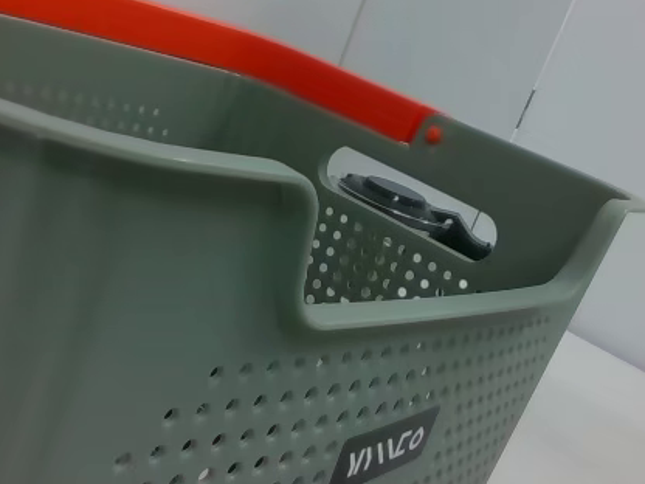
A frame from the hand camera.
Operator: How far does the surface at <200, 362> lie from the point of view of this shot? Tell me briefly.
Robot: Depth: 21.0 cm.
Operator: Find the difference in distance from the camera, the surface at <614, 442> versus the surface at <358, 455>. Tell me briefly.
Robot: By about 41.6 cm.
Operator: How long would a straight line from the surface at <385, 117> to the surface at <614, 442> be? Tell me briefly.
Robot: Close to 34.2 cm.
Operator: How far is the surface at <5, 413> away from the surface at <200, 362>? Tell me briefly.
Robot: Roughly 4.6 cm in a straight line.
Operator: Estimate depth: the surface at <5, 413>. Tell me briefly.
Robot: Approximately 18.0 cm.
